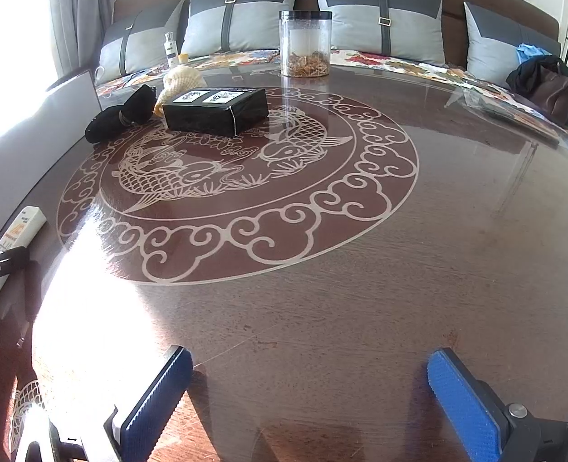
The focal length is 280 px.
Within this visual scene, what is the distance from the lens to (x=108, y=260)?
15.9cm

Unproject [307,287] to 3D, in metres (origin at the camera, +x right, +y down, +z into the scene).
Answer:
(0.012, 0.028, 0.136)

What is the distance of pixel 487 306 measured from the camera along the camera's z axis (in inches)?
4.61

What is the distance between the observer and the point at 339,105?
308 mm

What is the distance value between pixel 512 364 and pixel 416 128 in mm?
248

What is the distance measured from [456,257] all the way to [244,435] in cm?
14.6

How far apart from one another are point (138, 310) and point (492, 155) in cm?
34.1

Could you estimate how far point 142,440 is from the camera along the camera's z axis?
0.059 meters

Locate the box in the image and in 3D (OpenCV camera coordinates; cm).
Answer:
(218, 110), at (-6.2, -11.3, 23.9)

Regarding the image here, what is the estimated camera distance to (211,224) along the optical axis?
172 mm

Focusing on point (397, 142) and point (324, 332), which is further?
point (397, 142)

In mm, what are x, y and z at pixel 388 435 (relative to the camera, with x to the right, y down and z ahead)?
(40, 79, 82)

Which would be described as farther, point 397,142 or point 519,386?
point 397,142

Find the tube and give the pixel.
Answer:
[25, 230]

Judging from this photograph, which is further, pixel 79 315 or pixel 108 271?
pixel 108 271

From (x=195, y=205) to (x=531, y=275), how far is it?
9.16 inches

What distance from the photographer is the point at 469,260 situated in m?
0.139

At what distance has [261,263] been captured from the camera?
148 millimetres

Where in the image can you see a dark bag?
(549, 89)

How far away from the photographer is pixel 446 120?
288 millimetres

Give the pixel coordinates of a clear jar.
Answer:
(305, 44)
